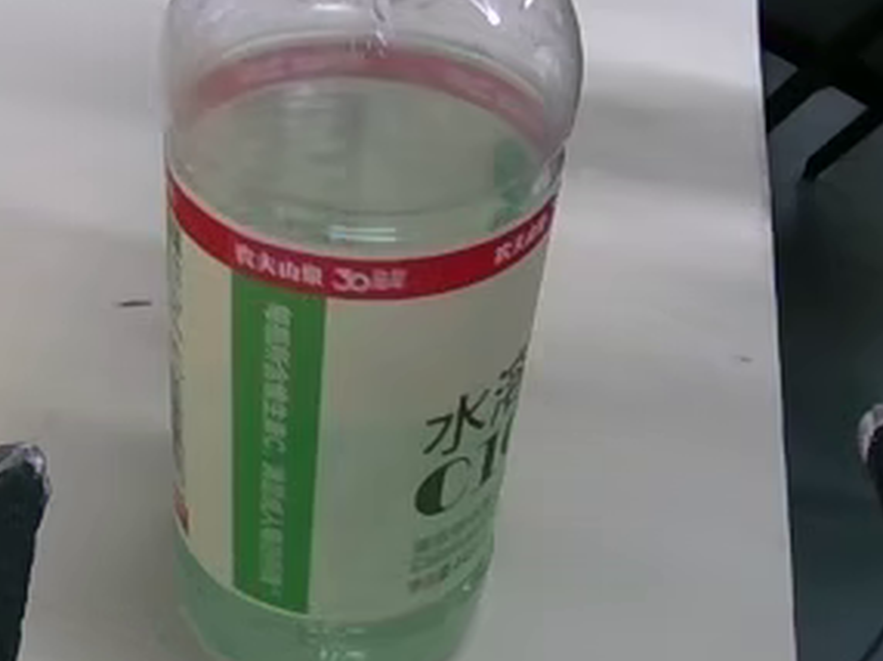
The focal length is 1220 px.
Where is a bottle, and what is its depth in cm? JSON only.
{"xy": [368, 54], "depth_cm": 15.5}
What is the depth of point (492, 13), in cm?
15.6
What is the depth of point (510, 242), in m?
0.170
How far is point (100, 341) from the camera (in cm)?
29.5
